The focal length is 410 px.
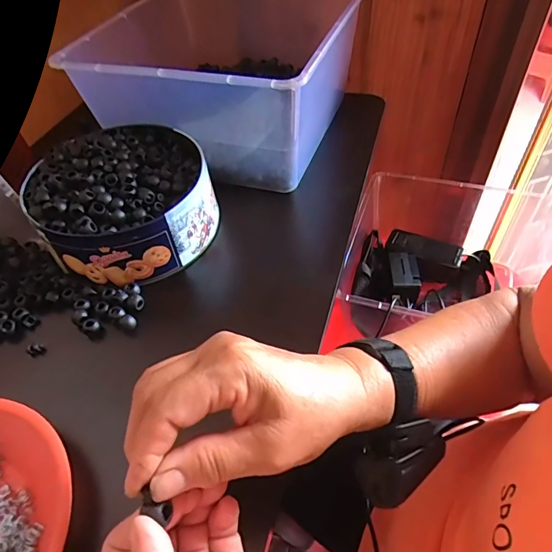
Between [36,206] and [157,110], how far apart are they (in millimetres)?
165

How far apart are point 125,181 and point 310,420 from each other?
0.306 meters

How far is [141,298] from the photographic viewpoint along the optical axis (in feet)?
1.297

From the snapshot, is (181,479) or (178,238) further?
(178,238)

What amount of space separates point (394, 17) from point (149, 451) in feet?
2.220

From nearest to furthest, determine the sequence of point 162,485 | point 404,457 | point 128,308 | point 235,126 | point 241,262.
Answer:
1. point 162,485
2. point 404,457
3. point 128,308
4. point 235,126
5. point 241,262

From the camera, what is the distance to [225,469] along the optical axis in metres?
0.198

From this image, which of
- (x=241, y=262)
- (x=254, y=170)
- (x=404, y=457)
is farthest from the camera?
(x=241, y=262)

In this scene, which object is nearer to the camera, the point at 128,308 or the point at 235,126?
the point at 128,308

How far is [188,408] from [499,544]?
0.529 ft

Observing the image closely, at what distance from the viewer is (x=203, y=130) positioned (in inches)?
18.30

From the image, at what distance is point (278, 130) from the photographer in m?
0.422

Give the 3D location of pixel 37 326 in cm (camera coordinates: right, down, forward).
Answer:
(-23.0, 4.9, 39.9)

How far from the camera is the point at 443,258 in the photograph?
0.714 meters

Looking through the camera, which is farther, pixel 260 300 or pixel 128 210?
pixel 260 300

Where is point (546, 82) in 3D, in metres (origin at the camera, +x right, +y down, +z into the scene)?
(1.436, -1.028, 2.192)

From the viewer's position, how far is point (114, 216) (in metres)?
0.381

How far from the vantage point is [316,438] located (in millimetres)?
212

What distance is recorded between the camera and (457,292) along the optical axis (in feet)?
2.368

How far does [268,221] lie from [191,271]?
0.131m

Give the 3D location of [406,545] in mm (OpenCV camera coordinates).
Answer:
(91, 188, 287)

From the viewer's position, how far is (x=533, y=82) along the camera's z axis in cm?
215.1

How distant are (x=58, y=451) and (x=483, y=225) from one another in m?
0.793
